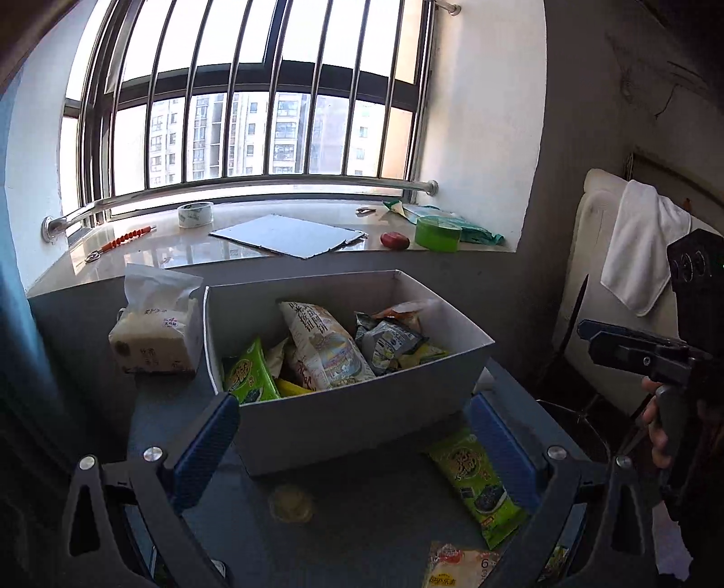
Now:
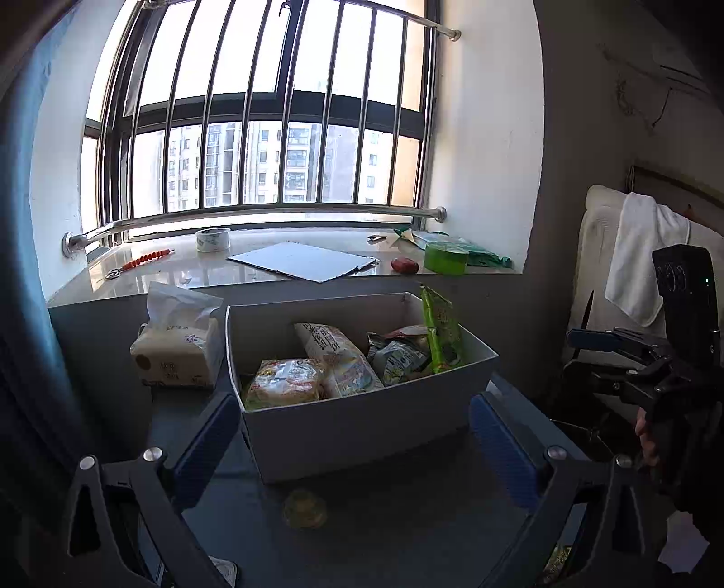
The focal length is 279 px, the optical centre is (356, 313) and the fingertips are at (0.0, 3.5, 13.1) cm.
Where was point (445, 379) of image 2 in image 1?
[439, 367]
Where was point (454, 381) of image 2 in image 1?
[448, 368]
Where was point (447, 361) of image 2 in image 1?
[441, 345]
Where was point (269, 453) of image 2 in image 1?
[257, 447]
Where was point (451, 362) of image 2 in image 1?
[444, 346]
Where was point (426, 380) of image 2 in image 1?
[419, 369]
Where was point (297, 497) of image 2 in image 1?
[283, 491]
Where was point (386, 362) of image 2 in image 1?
[375, 343]
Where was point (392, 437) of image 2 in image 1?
[383, 426]
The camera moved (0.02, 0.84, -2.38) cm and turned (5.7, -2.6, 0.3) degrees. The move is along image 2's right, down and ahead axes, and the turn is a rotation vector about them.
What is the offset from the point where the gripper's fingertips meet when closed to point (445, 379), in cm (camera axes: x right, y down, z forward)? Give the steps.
Match in image 1: (439, 367)
Lens distortion: too large to triangulate
Depth ≈ 27.0 cm
Right of the camera ≈ 9.1 cm
Down from the camera ≈ 6.8 cm
Offset = (right, down, depth) - fingertips = (9.1, 6.8, 27.0) - (0.0, 3.5, 13.1) = (9.1, 3.3, 13.9) cm
Would closing now pinch that exact spot? no
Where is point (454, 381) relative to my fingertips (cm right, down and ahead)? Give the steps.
Match in image 1: (448, 368)
Lens distortion: too large to triangulate
Depth ≈ 28.1 cm
Right of the camera ≈ 10.6 cm
Down from the camera ≈ 7.3 cm
Offset = (right, down, depth) - fingertips = (10.6, 7.3, 28.1) - (0.0, 3.5, 13.1) = (10.6, 3.8, 15.0) cm
Would closing now pinch that exact spot? no
